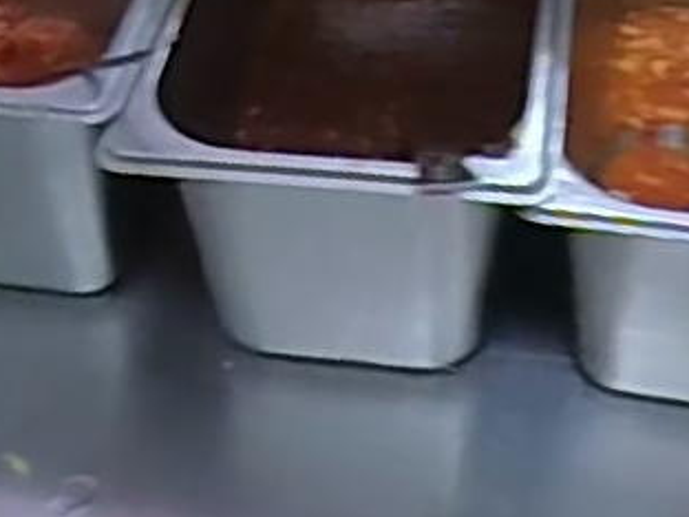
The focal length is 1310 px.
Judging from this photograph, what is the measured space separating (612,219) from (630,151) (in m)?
0.201

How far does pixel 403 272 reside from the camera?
1.809ft

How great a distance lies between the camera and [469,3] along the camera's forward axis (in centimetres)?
70.9

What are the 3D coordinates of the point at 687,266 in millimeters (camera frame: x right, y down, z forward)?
(139, 3, 536)

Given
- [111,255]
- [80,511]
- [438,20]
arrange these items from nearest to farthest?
[80,511]
[111,255]
[438,20]

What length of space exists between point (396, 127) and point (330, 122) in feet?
0.107

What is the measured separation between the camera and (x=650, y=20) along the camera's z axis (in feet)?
2.396

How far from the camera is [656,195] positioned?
66.4 centimetres

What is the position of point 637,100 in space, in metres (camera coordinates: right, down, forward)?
(0.153, -0.083, 0.690)

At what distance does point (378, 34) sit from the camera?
69.6 centimetres

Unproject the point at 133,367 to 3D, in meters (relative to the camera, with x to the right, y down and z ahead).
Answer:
(-0.107, 0.055, 0.660)

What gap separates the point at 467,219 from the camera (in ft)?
1.775

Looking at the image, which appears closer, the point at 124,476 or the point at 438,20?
the point at 124,476

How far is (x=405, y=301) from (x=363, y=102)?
131 millimetres

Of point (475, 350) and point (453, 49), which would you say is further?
point (453, 49)

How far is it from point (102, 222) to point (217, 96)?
3.19 inches

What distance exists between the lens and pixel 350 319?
22.30 inches

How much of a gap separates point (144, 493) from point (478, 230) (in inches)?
7.24

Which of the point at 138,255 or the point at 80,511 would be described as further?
the point at 138,255

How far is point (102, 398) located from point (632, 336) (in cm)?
26.6

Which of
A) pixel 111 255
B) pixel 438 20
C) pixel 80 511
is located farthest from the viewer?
pixel 438 20

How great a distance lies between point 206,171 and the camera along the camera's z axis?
51.5 centimetres

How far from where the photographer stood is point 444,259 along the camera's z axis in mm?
552
